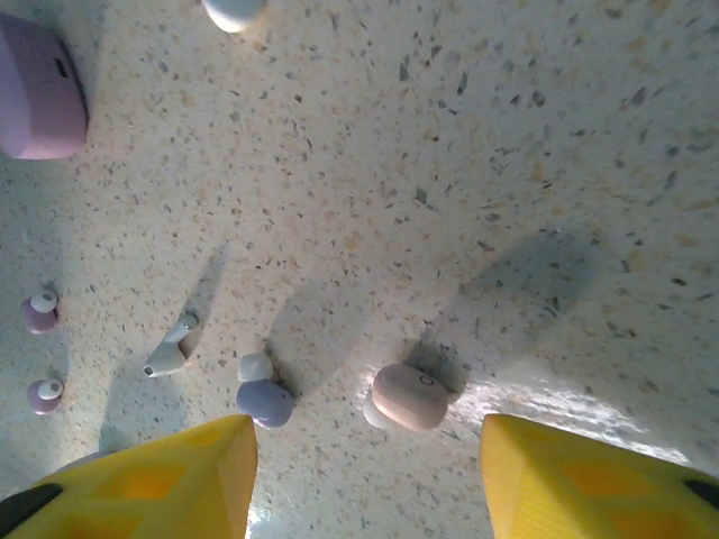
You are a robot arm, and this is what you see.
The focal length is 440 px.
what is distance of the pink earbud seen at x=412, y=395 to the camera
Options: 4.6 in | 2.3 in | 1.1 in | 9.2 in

4.6 in

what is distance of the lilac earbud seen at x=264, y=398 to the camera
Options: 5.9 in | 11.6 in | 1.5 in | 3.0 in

5.9 in

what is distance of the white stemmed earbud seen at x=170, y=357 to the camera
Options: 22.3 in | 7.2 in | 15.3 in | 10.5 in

7.2 in

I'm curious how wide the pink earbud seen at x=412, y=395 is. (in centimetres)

1.6 cm

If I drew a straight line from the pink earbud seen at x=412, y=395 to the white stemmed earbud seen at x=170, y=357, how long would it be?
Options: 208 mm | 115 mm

115 mm

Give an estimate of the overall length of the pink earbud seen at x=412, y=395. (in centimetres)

2.2 cm

